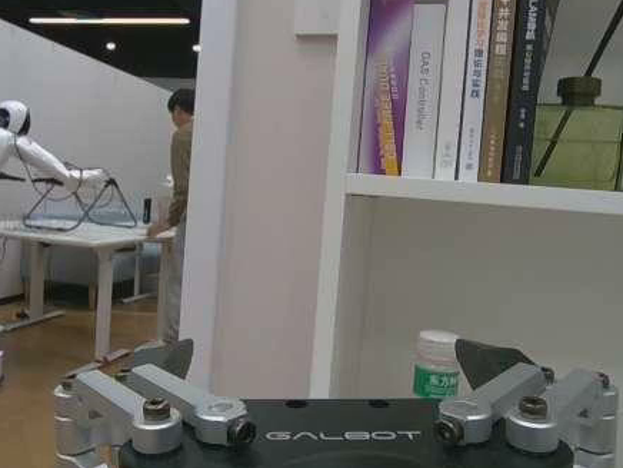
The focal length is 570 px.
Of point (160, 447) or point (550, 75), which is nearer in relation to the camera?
point (160, 447)

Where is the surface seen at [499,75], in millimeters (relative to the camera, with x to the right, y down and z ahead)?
(174, -148, 522)

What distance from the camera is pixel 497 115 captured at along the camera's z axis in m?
0.524

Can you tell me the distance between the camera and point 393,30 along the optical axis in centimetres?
54.7

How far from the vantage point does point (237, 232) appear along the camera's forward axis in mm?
793

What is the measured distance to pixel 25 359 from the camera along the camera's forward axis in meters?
3.051

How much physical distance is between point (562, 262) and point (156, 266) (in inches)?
179.05

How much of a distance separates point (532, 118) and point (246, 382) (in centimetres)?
51.9

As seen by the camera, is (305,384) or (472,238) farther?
(305,384)

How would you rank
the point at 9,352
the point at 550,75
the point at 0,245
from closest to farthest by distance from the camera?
the point at 550,75, the point at 9,352, the point at 0,245

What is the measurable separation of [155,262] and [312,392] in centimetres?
458.1

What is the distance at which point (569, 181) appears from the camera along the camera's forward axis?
0.576m

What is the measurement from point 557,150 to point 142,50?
6.966 metres

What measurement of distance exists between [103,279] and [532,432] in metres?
3.090

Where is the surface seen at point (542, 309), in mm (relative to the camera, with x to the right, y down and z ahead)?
(284, 93, 703)

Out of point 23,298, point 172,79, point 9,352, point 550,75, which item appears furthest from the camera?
point 172,79

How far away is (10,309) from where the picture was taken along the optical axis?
12.840 feet

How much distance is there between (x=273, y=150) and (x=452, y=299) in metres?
0.309

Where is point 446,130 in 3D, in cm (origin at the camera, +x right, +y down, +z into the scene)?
(12.8, -9.8, 53.6)

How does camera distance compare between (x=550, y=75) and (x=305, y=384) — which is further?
(x=305, y=384)

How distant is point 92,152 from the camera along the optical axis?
4922 millimetres

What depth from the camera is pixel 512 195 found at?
485 millimetres

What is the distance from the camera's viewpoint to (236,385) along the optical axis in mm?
808
